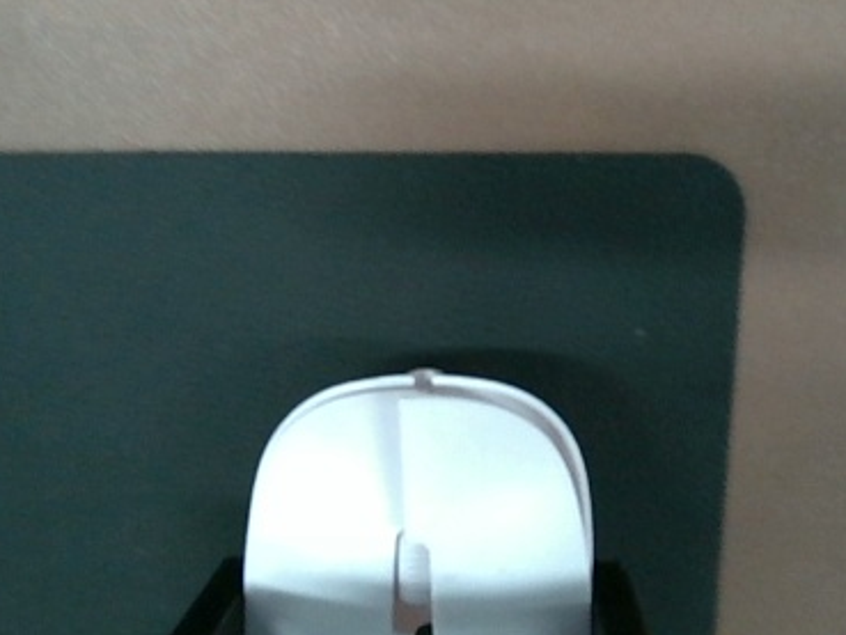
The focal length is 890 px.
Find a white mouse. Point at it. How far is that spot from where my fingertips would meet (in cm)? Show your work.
Where the fingertips would meet: pixel (421, 634), depth ≈ 16.4 cm
White mouse: pixel (420, 507), depth ≈ 13.2 cm
Ahead = object depth − fingertip depth = 13.2 − 16.4 = -3.2 cm
Right of the fingertips ≈ 0.2 cm
Down from the fingertips ≈ -3.1 cm
Straight-line distance = √(ahead² + right² + down²) = √((-3.2)² + 0.2² + (-3.1)²) = 4.5 cm
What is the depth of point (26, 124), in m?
0.160
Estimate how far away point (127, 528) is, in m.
0.175
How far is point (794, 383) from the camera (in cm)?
16.6
